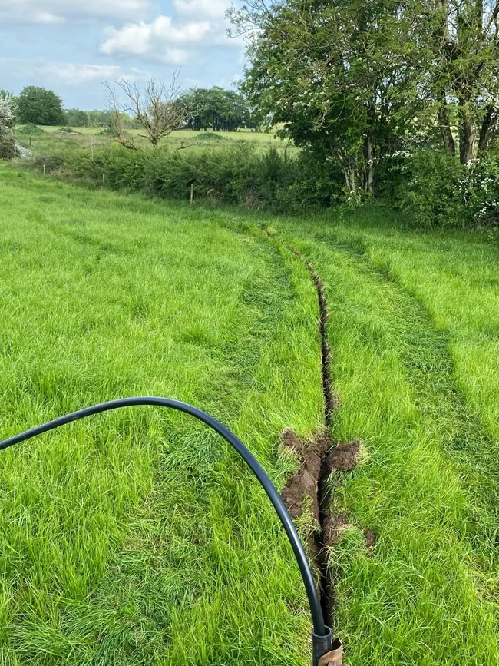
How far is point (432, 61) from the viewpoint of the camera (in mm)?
11747

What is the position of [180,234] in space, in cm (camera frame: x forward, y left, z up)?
(1161, 160, 226)

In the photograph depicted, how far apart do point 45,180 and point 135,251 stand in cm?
2014

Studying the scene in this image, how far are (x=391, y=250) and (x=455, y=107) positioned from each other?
4094 mm

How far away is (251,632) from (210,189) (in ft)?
63.6

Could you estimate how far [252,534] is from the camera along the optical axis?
278cm

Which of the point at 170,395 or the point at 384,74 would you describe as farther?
the point at 384,74

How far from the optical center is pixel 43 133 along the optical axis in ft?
158

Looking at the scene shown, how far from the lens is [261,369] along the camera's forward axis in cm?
482

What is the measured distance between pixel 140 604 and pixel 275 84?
15.9m

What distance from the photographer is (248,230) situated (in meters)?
13.6

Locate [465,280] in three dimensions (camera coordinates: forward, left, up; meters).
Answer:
(8.14, -3.45, 0.84)

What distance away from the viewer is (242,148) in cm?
2055

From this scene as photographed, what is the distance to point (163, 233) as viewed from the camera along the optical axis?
11515mm

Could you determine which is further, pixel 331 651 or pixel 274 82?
pixel 274 82

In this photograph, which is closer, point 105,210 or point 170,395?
point 170,395

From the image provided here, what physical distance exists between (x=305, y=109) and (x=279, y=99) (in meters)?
0.93

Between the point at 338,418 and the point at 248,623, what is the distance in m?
1.99

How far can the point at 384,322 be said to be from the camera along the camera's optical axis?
20.3ft

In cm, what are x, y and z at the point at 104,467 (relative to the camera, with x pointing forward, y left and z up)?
(329, 95, -88)

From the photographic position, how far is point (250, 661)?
6.78 ft

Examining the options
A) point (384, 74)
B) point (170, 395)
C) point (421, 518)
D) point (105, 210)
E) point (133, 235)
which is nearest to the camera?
point (421, 518)

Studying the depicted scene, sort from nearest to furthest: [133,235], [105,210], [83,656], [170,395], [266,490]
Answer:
[266,490] < [83,656] < [170,395] < [133,235] < [105,210]
